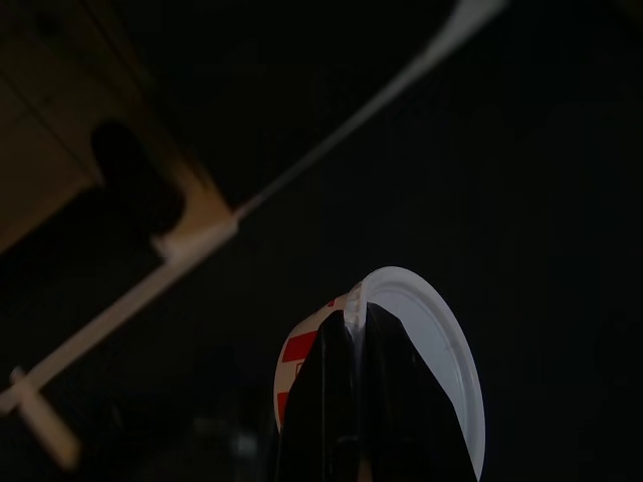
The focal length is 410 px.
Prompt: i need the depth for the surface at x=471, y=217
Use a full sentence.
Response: Judging by eye, the surface at x=471, y=217 is 528 mm from the camera.

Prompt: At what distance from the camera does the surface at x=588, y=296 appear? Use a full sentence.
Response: The camera depth at the surface at x=588, y=296 is 501 mm.

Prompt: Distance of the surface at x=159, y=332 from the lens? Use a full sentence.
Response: The surface at x=159, y=332 appears at a camera distance of 520 mm.

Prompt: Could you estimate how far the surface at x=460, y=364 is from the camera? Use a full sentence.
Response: The distance between the lens and the surface at x=460, y=364 is 160 mm.

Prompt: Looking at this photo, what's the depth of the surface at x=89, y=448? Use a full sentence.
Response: The photo places the surface at x=89, y=448 at a depth of 488 mm.

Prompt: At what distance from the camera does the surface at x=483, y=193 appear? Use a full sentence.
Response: The surface at x=483, y=193 is at a depth of 535 mm.

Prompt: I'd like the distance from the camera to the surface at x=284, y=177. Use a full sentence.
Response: Looking through the camera, the surface at x=284, y=177 is about 553 mm away.

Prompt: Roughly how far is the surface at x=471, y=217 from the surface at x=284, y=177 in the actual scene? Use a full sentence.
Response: From the surface at x=471, y=217 to the surface at x=284, y=177 it is 251 mm.

